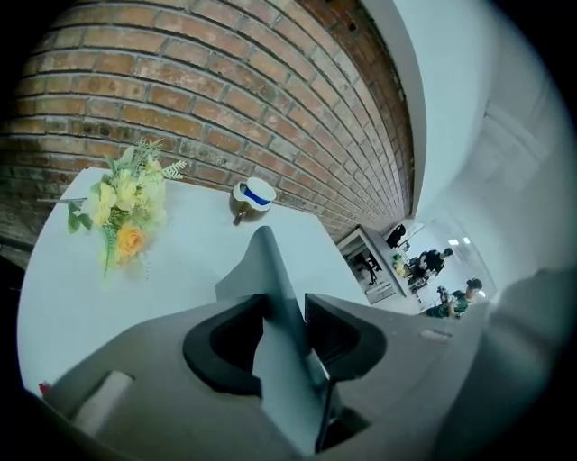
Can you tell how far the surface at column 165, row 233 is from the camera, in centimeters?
Around 18.6 centimeters.
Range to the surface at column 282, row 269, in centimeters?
Around 10.7 centimeters.
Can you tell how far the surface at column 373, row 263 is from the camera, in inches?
Around 96.1 inches.
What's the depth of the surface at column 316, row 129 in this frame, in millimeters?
Around 408 millimeters.
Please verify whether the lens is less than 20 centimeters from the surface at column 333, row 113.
No.
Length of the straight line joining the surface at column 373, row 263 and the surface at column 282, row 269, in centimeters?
Around 303.0 centimeters.
